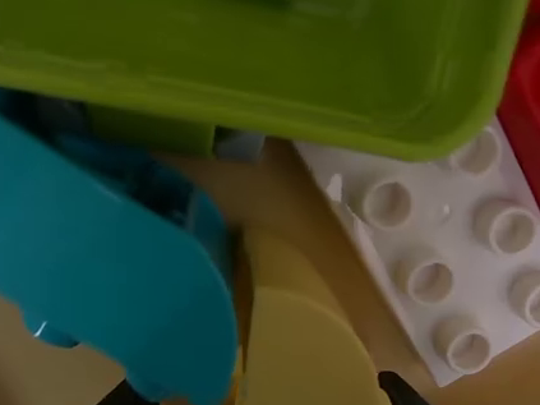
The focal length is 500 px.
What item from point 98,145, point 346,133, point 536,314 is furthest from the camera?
point 536,314

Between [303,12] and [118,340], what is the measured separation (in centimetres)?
5.3

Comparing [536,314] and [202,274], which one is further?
[536,314]

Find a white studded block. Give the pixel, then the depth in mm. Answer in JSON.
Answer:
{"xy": [447, 245], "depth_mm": 88}

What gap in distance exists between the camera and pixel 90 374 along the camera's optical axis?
0.312ft

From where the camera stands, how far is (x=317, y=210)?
93mm

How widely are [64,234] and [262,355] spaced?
32mm

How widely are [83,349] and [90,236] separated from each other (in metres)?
0.043

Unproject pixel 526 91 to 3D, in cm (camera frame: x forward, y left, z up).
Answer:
(7.5, -3.8, 1.6)

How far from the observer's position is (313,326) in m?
0.071

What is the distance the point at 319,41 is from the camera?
0.231 feet

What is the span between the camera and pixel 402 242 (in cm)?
8.7

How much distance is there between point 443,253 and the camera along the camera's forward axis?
8.9 cm

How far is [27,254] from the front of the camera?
6.0 cm

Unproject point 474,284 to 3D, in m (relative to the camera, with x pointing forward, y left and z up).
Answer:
(0.092, -0.038, -0.015)

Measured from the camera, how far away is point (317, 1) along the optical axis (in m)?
0.074

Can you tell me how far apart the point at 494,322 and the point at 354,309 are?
2.7 cm

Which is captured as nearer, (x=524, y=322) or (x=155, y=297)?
(x=155, y=297)
